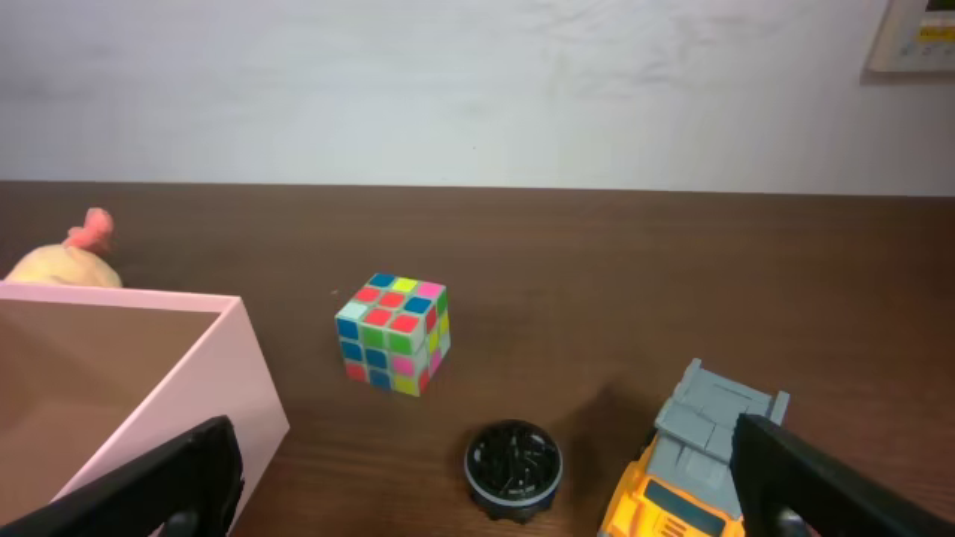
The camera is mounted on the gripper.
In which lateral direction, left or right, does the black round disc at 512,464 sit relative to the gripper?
right

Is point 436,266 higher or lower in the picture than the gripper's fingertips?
higher

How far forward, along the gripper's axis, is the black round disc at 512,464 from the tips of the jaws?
around 116 mm

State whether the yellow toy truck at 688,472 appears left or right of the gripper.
right

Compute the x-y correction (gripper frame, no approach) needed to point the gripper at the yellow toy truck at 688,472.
right 88 mm, then down 88 mm

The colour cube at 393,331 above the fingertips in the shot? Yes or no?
yes

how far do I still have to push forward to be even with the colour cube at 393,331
around 185 mm

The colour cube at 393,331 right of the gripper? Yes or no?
no

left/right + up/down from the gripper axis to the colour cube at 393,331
left 51 mm, then down 91 mm

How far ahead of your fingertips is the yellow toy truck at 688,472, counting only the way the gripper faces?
around 73 mm

